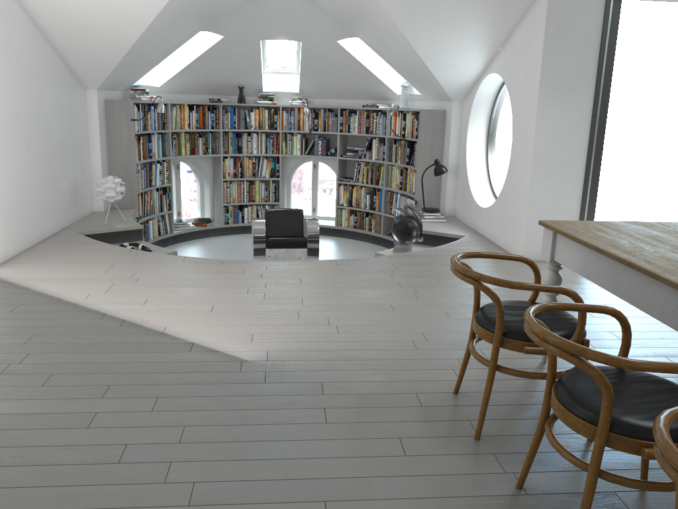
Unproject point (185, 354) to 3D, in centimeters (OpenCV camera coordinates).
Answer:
(-85, 65, 325)

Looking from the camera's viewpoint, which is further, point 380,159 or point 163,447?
point 380,159

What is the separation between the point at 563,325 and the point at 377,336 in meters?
1.34

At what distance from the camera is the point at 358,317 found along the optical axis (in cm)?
391

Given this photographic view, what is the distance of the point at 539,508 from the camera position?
2083 millimetres

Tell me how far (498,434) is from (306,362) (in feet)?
3.61

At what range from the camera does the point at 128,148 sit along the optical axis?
24.3ft

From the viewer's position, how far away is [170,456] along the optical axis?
2316 mm

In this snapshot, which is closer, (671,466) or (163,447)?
(671,466)

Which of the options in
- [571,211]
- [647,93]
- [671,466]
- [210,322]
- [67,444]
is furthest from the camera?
[647,93]

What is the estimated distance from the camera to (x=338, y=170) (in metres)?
9.25

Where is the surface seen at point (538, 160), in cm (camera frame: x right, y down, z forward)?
(182, -69, 534)

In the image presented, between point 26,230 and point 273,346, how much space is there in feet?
10.7

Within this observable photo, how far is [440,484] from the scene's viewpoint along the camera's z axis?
220 cm

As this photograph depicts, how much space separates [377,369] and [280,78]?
7.02 meters

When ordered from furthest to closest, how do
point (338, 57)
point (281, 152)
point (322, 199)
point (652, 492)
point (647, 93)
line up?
point (322, 199)
point (647, 93)
point (281, 152)
point (338, 57)
point (652, 492)

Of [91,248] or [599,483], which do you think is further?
[91,248]

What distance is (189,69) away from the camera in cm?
821

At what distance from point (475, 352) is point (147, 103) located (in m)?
6.95

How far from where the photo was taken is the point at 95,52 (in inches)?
241

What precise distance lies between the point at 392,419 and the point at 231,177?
7079mm

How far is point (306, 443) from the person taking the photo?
2.44m

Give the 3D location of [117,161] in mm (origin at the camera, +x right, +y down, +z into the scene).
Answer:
(-2810, -957, 7446)
